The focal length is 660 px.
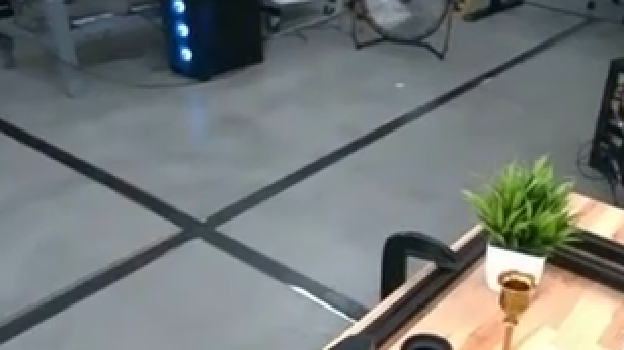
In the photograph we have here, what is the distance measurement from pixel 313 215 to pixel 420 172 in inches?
23.52

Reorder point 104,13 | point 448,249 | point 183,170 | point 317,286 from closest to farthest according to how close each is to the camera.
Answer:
point 448,249, point 317,286, point 183,170, point 104,13

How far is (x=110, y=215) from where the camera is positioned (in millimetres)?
2731

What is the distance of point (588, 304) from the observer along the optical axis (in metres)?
0.756

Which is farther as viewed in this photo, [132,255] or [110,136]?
[110,136]

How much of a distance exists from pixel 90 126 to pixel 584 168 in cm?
240.4

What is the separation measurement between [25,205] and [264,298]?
1.146 m

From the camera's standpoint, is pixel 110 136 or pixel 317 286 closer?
pixel 317 286

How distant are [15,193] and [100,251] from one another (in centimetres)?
60.6

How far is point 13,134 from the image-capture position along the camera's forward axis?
3.406 metres

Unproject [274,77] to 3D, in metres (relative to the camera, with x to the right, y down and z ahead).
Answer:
(-0.197, -0.567, 4.115)

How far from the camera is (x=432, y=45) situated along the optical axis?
4690 mm

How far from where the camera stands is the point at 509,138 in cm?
331.6

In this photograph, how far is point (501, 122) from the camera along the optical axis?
350.8cm

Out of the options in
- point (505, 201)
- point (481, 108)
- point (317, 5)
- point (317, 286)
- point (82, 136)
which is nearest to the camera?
point (505, 201)

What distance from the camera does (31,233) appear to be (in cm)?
263.3

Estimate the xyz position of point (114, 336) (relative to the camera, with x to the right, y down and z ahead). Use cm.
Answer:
(-58.4, 49.4, 208.4)

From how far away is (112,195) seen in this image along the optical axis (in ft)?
9.442

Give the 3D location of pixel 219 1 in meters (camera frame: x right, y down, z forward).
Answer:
(-0.487, -0.970, 4.015)

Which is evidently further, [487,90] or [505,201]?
[487,90]

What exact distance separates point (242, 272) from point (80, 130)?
1.472 meters

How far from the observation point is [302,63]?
434.3 cm

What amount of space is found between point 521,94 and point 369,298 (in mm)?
2194
